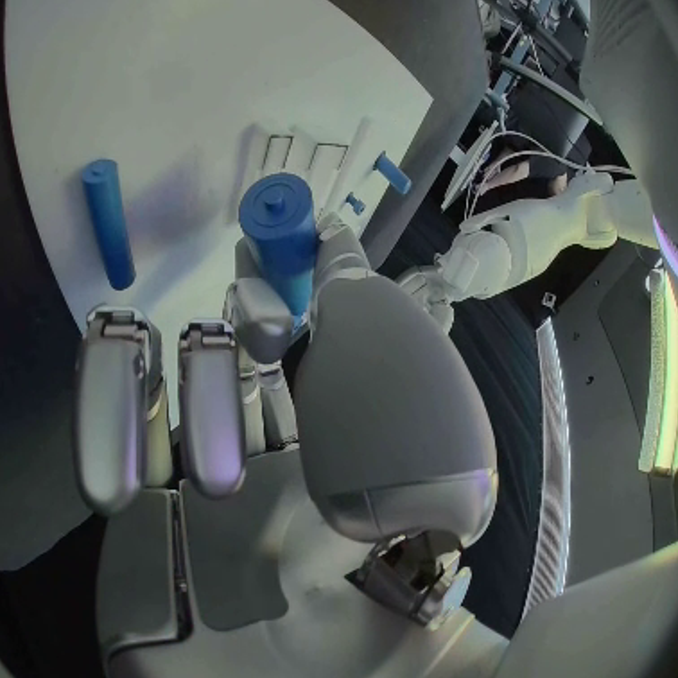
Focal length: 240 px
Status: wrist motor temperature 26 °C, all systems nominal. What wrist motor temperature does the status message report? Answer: 26 °C
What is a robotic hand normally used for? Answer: It is normally used for grasping and manipulating objects.
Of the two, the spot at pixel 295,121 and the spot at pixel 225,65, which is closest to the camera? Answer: spot at pixel 225,65
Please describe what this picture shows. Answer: A grey robotic hand grips a blue cylindrical object above a pale work surface, with other blue pieces nearby and a white robotic arm in the background.
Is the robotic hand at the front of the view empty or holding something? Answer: Holding something
